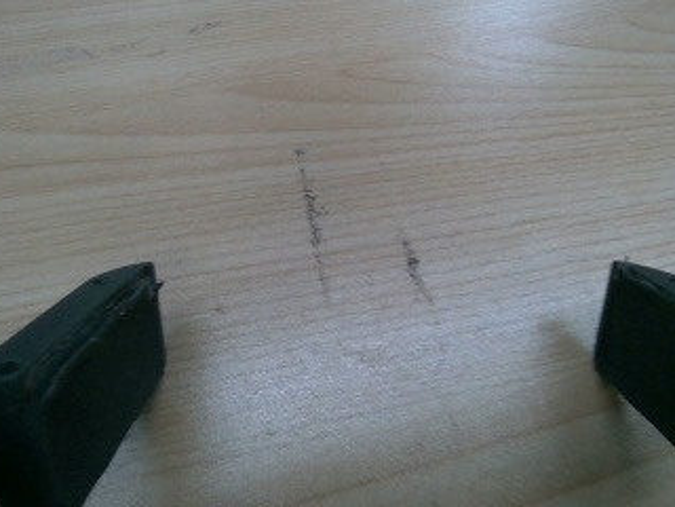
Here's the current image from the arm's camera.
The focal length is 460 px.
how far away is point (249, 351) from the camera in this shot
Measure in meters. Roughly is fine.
0.10 m, roughly.
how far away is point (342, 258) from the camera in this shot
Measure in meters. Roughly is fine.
0.11 m, roughly.
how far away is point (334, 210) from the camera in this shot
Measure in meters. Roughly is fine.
0.11 m, roughly.
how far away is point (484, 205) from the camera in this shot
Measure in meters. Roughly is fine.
0.12 m, roughly.
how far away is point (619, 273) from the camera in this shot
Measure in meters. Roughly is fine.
0.08 m, roughly.
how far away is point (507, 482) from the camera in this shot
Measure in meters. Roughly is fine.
0.09 m, roughly.
